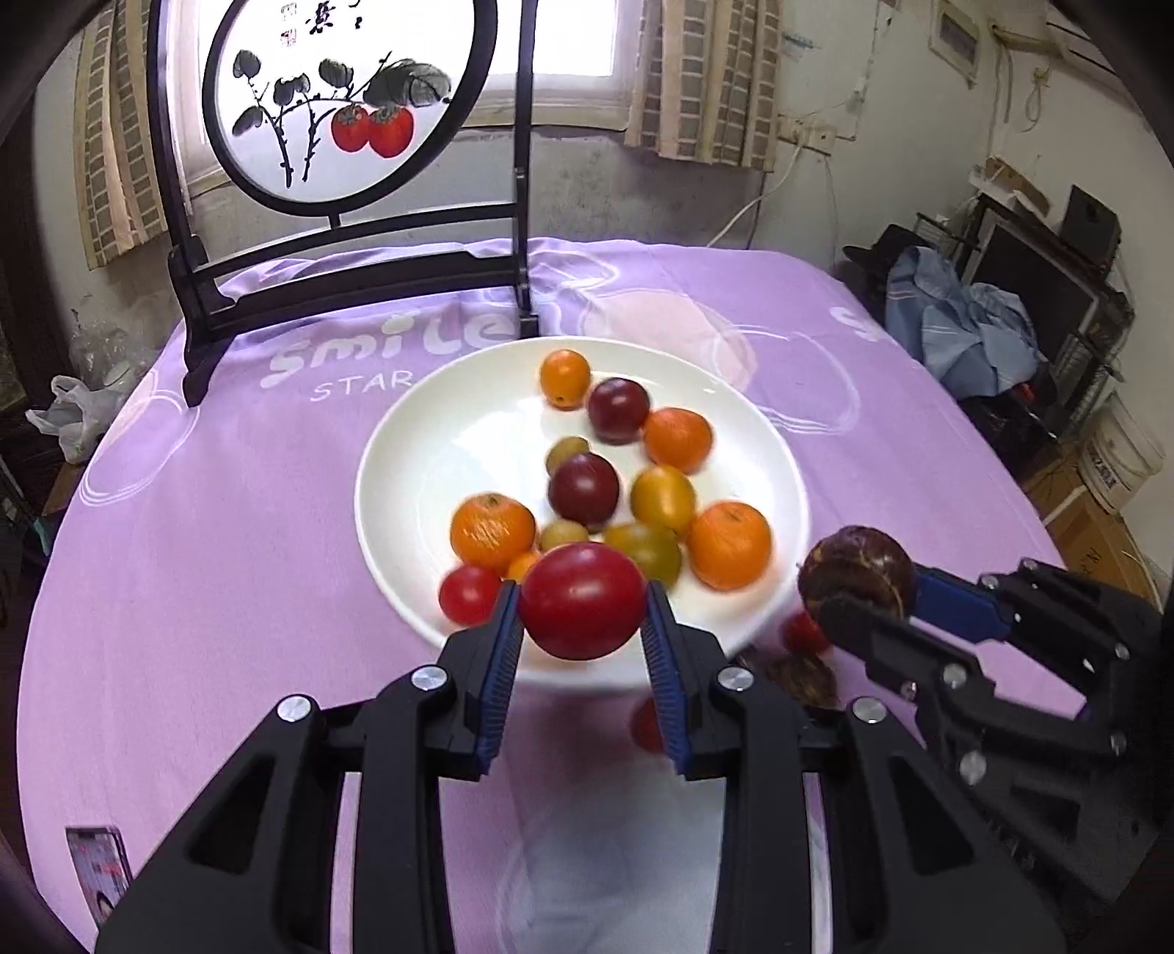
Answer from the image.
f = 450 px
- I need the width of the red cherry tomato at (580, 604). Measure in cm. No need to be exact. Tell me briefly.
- Close to 3 cm.
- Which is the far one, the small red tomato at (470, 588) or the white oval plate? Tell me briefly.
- Probably the white oval plate.
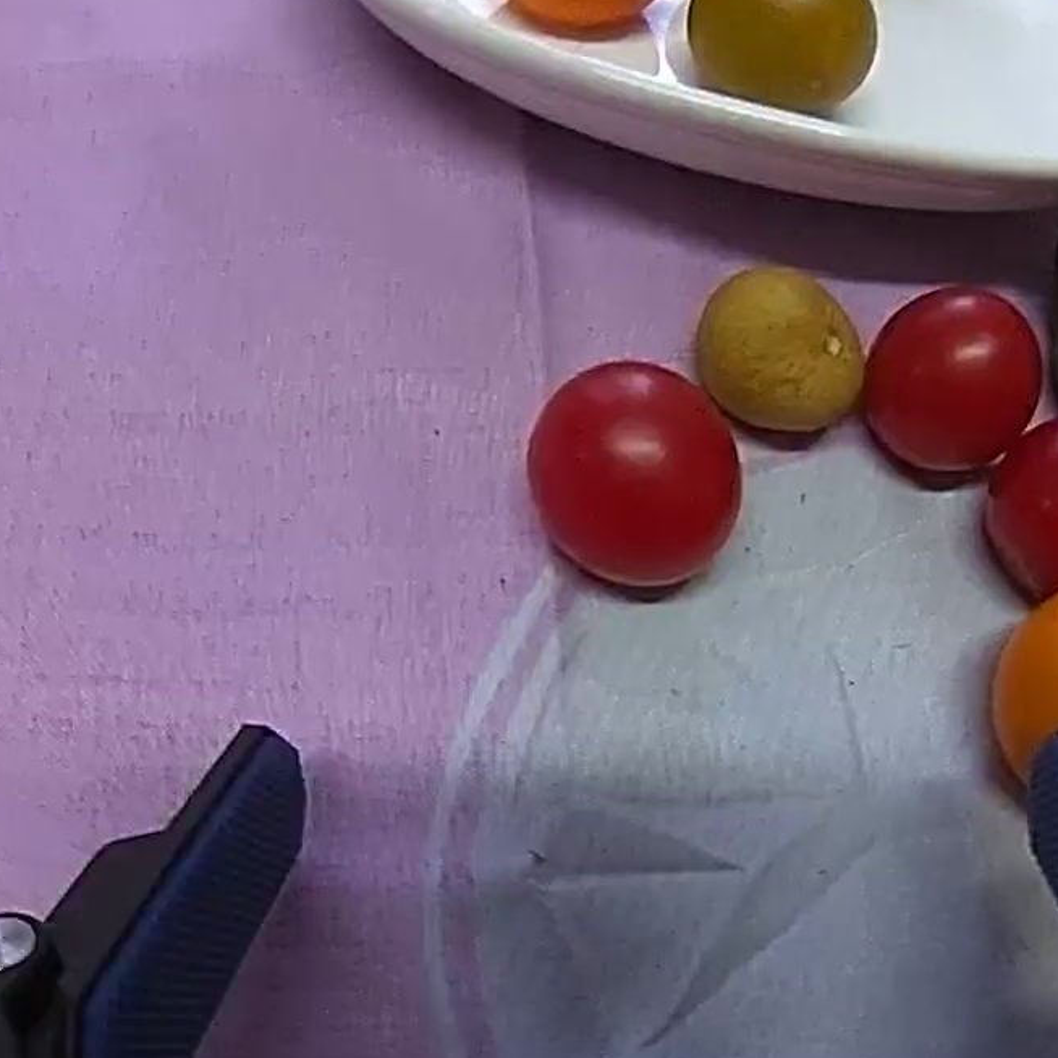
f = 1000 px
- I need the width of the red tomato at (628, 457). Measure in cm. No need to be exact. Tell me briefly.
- Close to 3 cm.
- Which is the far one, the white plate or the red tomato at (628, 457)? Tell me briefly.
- Probably the white plate.
